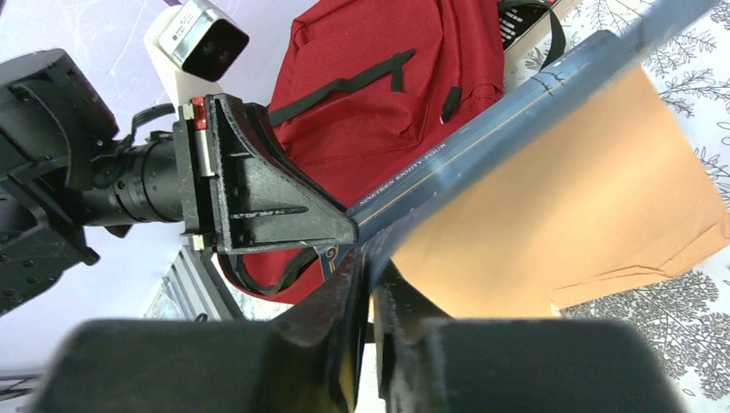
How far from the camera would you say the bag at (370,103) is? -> 378 mm
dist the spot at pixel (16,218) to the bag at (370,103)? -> 289 mm
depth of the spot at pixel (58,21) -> 440 mm
